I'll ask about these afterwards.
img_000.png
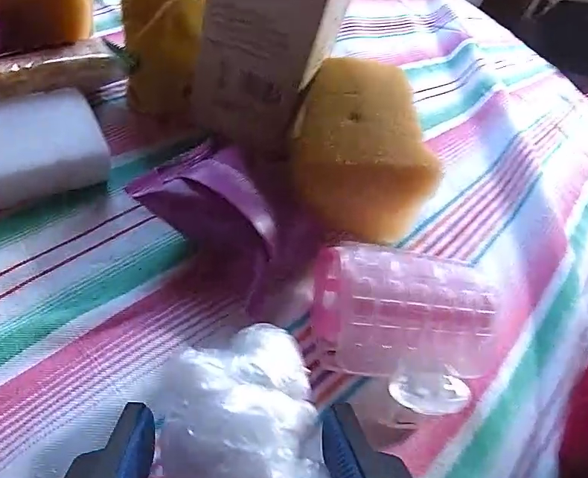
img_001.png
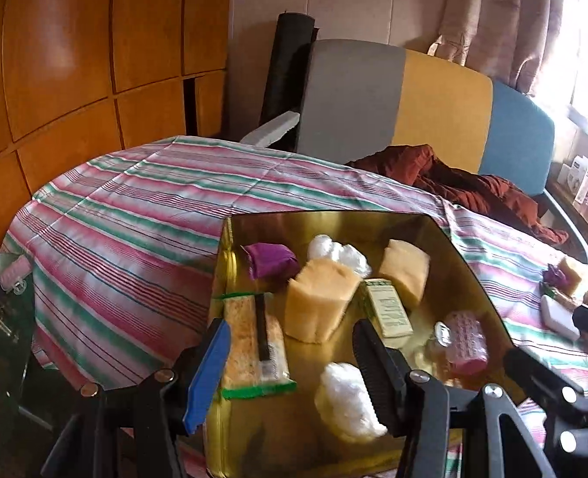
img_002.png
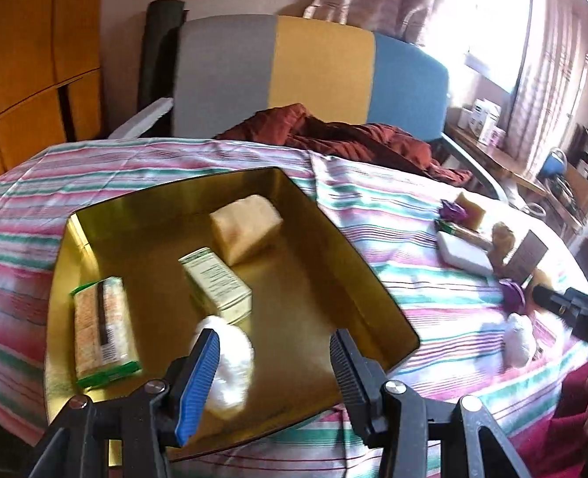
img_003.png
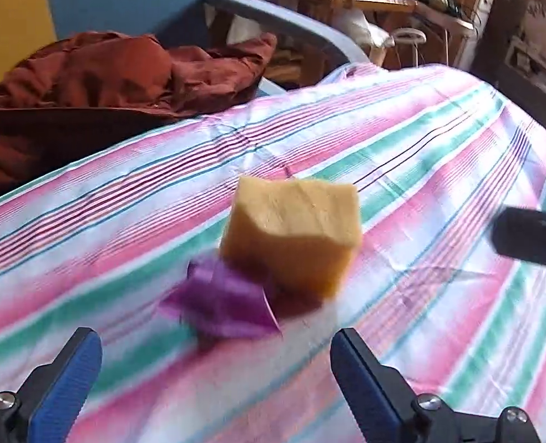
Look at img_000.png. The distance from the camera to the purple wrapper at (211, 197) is 6.0 in.
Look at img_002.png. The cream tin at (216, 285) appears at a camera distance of 8.6 in.
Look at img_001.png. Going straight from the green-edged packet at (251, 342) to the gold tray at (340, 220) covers 7.6 in.
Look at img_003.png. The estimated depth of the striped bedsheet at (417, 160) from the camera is 12.3 in.
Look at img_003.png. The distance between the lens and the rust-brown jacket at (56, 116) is 11.0 in.
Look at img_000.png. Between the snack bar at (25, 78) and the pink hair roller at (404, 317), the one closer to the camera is the pink hair roller.
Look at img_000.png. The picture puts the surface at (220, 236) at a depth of 6.2 in.
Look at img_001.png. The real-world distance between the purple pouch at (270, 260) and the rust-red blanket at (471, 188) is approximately 23.1 in.
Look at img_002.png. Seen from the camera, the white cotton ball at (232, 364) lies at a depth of 6.5 in.
